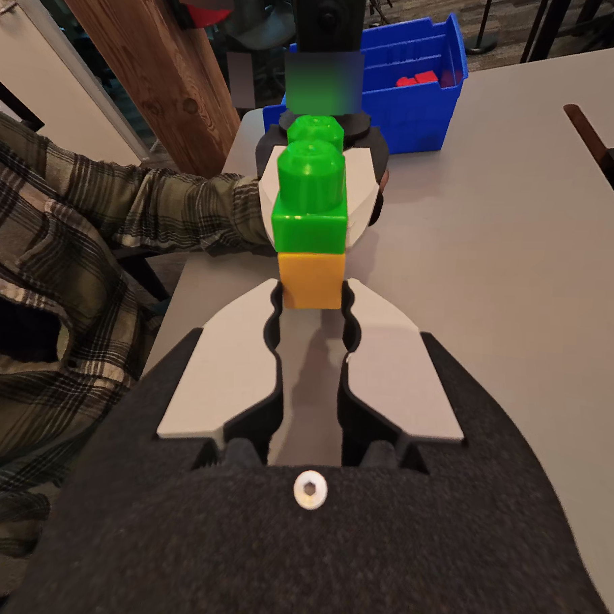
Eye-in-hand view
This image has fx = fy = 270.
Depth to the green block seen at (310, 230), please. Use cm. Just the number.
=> 11.5
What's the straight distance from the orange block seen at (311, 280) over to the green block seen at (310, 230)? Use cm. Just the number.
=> 2.7
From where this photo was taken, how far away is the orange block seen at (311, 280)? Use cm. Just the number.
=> 13.4
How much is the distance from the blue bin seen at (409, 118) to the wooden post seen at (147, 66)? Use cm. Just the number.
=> 58.5
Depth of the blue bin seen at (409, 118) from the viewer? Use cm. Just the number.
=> 38.8
